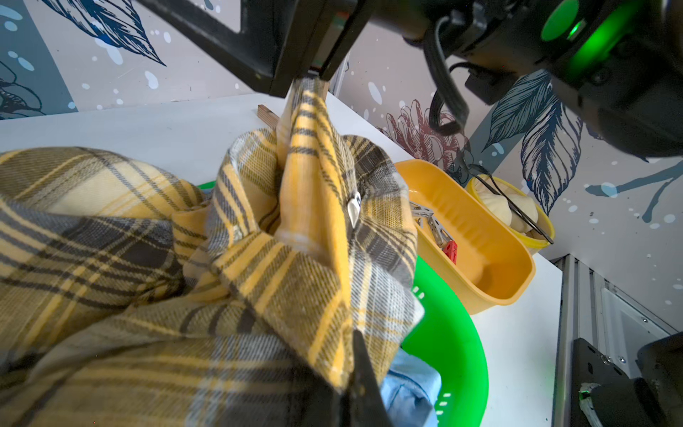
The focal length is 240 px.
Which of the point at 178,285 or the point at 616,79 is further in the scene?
the point at 178,285

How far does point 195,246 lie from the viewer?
0.527 ft

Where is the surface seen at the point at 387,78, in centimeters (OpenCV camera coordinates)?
(12.8, -32.6, 63.9)

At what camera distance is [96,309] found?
0.444 ft

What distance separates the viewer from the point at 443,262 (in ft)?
0.987

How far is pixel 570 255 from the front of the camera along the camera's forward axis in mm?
513

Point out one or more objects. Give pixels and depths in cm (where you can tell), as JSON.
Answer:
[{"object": "mustard-yellow plaid flannel shirt", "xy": [258, 296]}, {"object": "plain light blue shirt", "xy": [409, 390], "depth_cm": 15.7}]

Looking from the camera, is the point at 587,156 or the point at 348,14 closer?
the point at 348,14

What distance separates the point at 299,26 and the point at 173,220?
14.3 centimetres

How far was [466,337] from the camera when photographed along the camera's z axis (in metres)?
0.197

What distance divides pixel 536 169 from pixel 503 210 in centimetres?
17.5

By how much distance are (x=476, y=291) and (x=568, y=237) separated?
0.400m

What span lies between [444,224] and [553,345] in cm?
21.8

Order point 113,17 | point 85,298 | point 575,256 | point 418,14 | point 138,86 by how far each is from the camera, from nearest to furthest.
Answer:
1. point 418,14
2. point 85,298
3. point 113,17
4. point 138,86
5. point 575,256

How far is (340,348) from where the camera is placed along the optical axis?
0.068 metres

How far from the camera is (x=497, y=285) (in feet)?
1.178

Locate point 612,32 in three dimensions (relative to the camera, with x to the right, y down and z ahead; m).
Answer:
(0.109, -0.066, 0.096)

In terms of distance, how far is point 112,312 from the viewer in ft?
0.454
